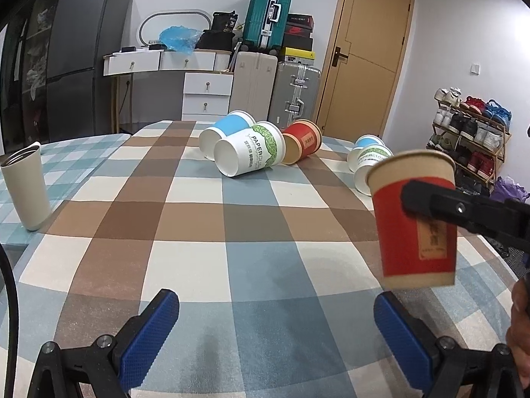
Q: Swiping on a touchscreen showing this image from the green-printed cup near x=259, y=146 straight over to the red paper cup near x=418, y=246, would the swipe go right or left? Format: JSON
A: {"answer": "right"}
Q: If the blue cup near x=238, y=121 were slid straight toward the red paper cup near x=418, y=246, would it move right or left across the image? Format: JSON
A: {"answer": "right"}
